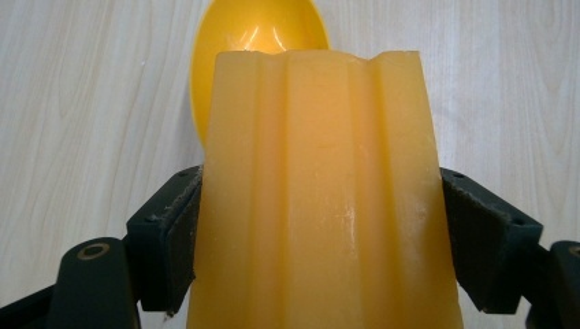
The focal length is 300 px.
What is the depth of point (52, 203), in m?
0.209
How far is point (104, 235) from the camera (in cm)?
20.3
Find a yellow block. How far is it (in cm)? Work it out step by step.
Pixel: (323, 250)
Opposite edges: (203, 189), (441, 189)
Size in the image = 441 − 203 = 238 px
Real size ≈ 6.6 cm
Depth = focal length × real size ÷ size in the image = 300 × 6.6 ÷ 238 = 8.3 cm
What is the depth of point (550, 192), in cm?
19.7
